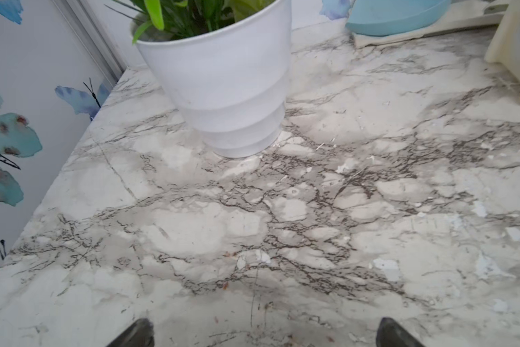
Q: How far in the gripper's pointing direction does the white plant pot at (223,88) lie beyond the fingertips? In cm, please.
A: 12cm.
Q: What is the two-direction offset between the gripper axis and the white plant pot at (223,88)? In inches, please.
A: Left by 1in, up by 3in.
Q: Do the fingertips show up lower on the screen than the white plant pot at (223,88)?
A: Yes.
